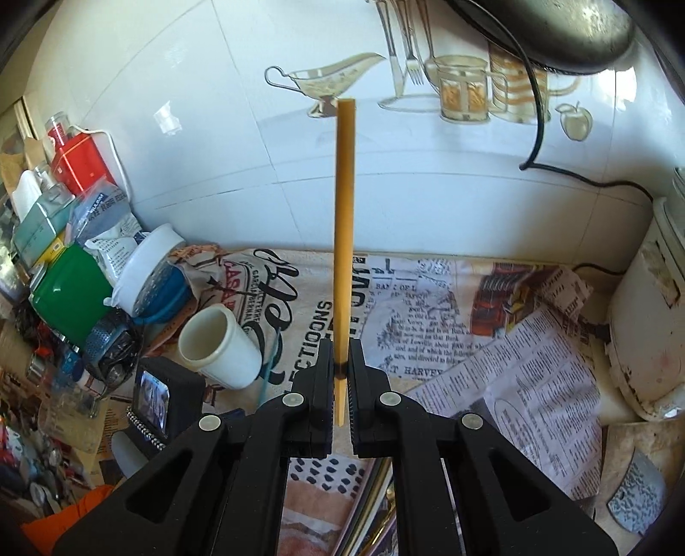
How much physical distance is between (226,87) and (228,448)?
358 millimetres

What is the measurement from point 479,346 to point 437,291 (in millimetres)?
108

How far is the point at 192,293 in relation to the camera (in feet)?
1.494

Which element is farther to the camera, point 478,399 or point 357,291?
point 357,291

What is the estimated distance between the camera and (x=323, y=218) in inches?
14.81

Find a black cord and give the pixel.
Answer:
[540, 128]

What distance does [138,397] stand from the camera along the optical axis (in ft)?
0.585

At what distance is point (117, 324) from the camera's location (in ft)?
1.307

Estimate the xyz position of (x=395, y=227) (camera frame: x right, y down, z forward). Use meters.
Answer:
(0.083, -0.076, 0.351)

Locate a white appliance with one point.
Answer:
(642, 321)

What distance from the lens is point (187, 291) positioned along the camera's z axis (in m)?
0.441

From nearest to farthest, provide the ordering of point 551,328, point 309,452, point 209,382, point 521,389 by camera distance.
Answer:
point 309,452 → point 521,389 → point 551,328 → point 209,382

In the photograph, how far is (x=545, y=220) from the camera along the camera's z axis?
0.257 m

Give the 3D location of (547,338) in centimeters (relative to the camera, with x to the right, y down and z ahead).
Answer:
(29.4, 7.7, 27.1)

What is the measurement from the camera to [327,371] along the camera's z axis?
94 millimetres

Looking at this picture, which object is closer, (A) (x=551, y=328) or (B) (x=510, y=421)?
(B) (x=510, y=421)

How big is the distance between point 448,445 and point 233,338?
280 millimetres

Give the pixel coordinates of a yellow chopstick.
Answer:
[346,214]

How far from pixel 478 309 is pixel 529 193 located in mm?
176

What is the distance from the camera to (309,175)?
1.065ft
